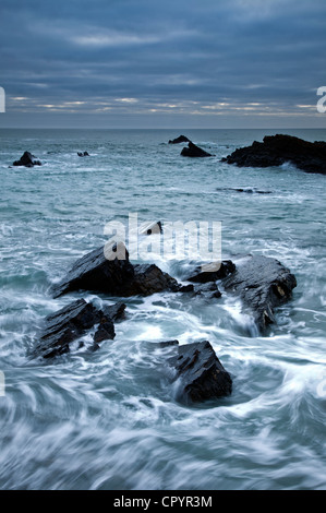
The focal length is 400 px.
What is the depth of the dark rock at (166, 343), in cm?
547.3
